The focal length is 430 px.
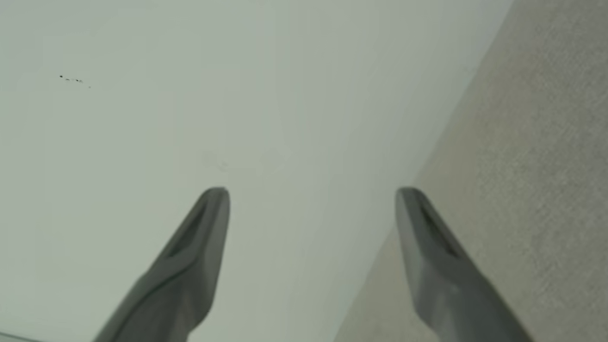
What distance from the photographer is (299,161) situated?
0.696 m

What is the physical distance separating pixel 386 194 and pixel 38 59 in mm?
588

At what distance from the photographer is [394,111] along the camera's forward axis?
2.048ft

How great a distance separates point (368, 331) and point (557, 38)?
0.360 meters

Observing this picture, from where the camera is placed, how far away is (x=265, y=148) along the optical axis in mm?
690

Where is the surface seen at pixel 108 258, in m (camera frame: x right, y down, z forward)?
(-0.414, 0.184, 0.889)

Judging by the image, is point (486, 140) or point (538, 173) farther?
point (486, 140)

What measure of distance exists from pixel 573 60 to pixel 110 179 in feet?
2.401

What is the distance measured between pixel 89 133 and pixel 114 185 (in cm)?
11.1

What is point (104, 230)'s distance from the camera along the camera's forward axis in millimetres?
843

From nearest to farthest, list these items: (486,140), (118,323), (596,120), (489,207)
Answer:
(118,323) → (596,120) → (489,207) → (486,140)

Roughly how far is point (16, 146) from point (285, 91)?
0.500m

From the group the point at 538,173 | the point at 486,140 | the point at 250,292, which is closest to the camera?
the point at 538,173

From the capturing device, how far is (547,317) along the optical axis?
0.211 m

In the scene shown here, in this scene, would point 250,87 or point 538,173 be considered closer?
point 538,173

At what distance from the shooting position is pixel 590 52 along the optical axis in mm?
233

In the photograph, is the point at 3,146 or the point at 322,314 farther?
the point at 322,314

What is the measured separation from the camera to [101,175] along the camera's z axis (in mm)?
761

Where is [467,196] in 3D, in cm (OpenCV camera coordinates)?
(13.0, 2.0, 33.4)

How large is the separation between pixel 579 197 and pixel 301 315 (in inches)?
31.28

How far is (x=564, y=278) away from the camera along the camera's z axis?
0.207 meters

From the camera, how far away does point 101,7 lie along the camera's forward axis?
1.927 feet

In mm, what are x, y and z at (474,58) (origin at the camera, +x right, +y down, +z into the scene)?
(230, -153, 565)
